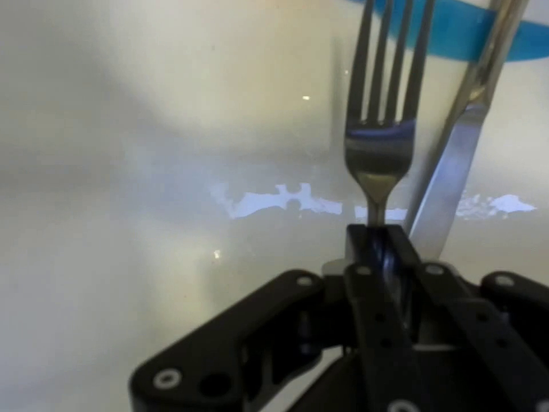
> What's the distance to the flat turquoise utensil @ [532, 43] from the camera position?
17.4 centimeters
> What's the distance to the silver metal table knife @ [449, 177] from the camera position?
19.8 centimeters
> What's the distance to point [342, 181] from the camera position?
20.3 centimeters
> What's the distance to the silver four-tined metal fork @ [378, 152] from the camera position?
15.4 centimeters
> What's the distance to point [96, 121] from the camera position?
19.5 centimeters
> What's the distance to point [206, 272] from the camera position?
22.5 centimeters
